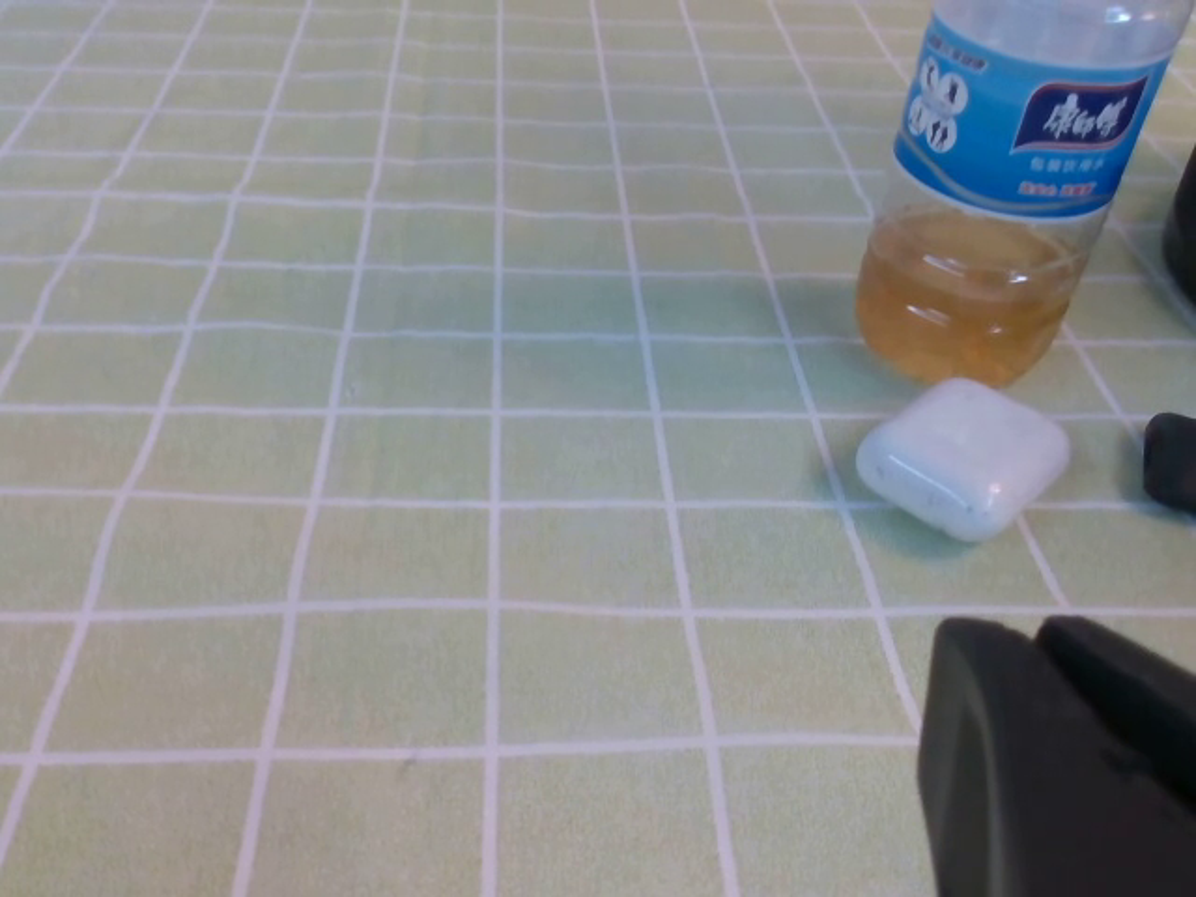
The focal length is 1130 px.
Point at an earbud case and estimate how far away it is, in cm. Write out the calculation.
Position in the image: (961, 458)
Opposite edges: (894, 416), (1036, 498)
Size in pixels = √((1036 − 894)² + (498 − 416)²) = 164 px
True size ≈ 4.1 cm
Distance from the camera = focal length × true size / size in pixels = 1130 × 4.1 / 164 = 28.2 cm
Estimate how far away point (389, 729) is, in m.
0.245
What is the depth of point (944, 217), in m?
0.313
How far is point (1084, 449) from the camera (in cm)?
32.8
